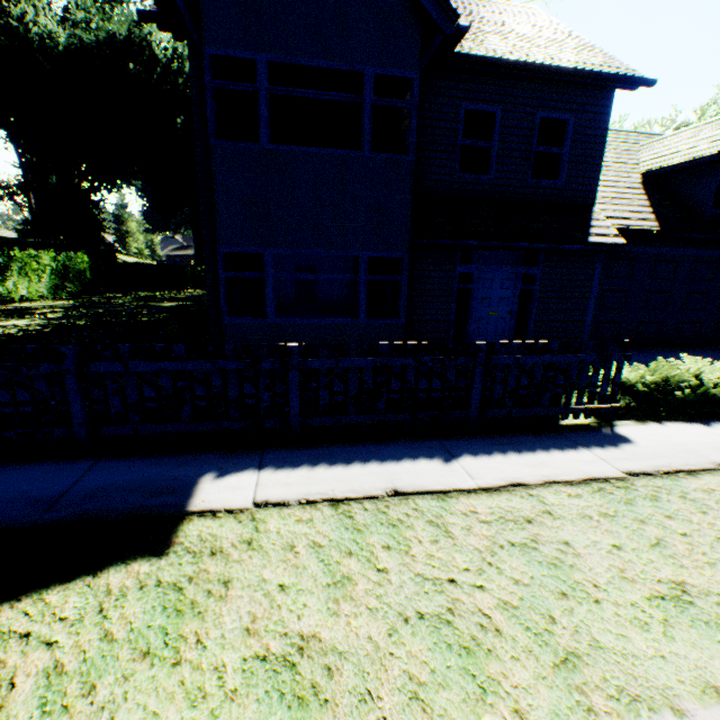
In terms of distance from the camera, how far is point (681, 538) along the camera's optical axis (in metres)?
3.06

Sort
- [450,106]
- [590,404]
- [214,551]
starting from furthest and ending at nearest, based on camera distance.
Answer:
[450,106]
[590,404]
[214,551]

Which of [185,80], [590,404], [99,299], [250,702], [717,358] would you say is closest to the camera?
[250,702]

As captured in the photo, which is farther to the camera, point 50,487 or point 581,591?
point 50,487

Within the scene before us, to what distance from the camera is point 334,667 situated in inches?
78.8

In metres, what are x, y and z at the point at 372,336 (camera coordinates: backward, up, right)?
(-8.53, 0.55, 0.31)

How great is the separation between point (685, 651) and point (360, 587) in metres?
1.97

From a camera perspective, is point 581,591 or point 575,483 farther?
point 575,483

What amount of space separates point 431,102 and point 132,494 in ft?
31.9

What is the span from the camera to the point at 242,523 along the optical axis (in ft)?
10.1

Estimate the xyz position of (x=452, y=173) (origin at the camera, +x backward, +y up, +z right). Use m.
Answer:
(-9.00, 4.65, 2.32)

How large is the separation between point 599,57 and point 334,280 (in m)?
12.7

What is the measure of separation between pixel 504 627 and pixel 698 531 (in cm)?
224

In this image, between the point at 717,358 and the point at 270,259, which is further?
the point at 717,358

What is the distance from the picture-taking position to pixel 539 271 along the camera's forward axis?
10.0 m

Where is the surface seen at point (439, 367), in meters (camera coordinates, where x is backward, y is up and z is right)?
(-4.93, -0.10, 1.09)

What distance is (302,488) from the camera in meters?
3.60

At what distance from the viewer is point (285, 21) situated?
6.71 meters

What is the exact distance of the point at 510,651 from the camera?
83.0 inches

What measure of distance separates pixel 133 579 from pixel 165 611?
42cm

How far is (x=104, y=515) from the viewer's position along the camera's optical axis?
124 inches

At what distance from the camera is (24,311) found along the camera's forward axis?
15.3m

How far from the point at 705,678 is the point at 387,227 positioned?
770 centimetres
